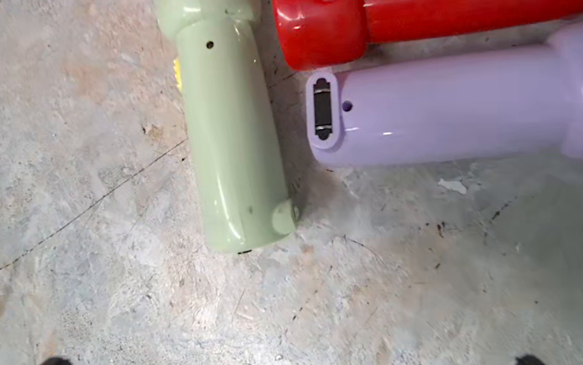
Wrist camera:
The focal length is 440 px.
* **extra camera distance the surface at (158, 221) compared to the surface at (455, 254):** 3.4 cm
